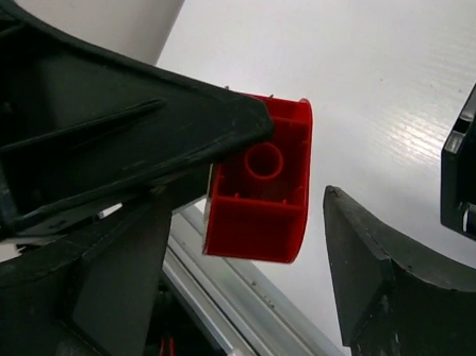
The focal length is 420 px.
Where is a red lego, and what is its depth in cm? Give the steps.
Pixel: (258, 204)
Edge pixels: (213, 173), (308, 182)
Span in the image = sqrt((308 - 213)^2 + (182 - 173)^2) = 95 px
Real span: about 3.1 cm
Depth = focal length * real span / span in the image = 420 * 3.1 / 95 = 13.7 cm
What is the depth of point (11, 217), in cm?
11.0
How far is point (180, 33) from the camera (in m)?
0.57
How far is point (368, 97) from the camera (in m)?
0.35
